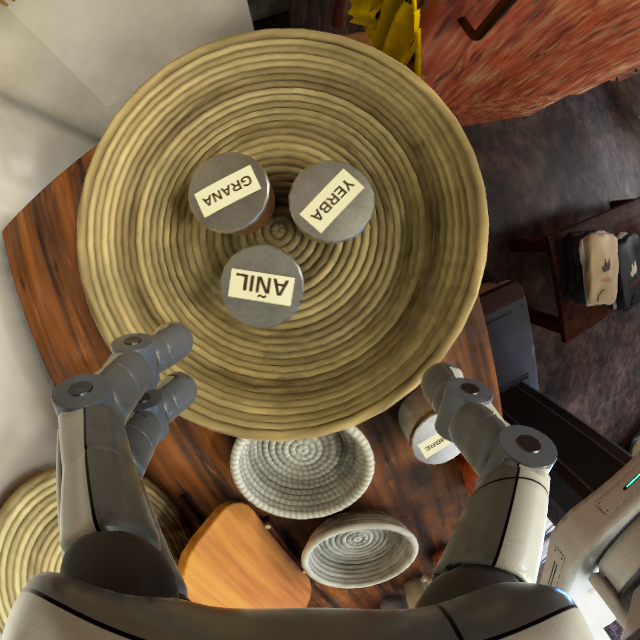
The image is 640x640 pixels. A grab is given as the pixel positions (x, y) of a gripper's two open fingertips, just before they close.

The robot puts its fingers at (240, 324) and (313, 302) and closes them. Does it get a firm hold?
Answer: Yes

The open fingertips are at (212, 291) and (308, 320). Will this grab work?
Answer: Yes

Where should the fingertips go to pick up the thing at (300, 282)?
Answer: [[232, 251], [306, 307]]

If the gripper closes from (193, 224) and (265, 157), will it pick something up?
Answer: Yes

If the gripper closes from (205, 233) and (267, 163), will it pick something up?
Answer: Yes

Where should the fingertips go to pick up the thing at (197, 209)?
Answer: [[205, 237], [268, 160]]

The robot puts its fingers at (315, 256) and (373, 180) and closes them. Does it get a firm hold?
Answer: Yes

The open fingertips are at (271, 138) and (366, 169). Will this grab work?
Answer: No

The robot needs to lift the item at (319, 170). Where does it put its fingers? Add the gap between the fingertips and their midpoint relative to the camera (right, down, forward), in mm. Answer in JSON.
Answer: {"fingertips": [[282, 188], [376, 226]], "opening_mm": 88, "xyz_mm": [8, -97, 259]}

